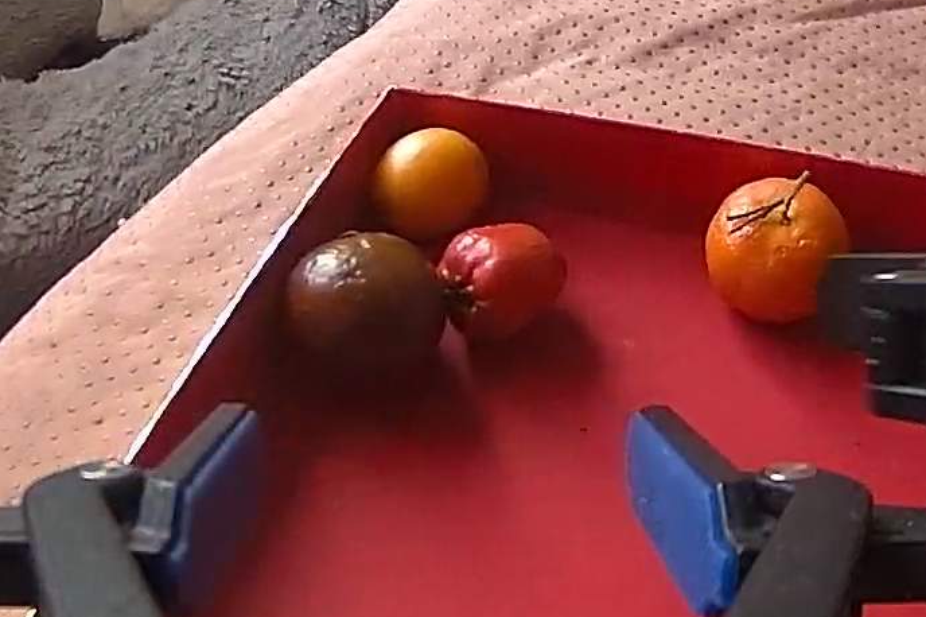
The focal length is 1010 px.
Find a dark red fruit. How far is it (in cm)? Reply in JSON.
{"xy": [500, 275], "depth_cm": 25.0}
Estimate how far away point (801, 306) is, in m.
0.251
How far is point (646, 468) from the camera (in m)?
0.132
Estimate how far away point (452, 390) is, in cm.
25.5
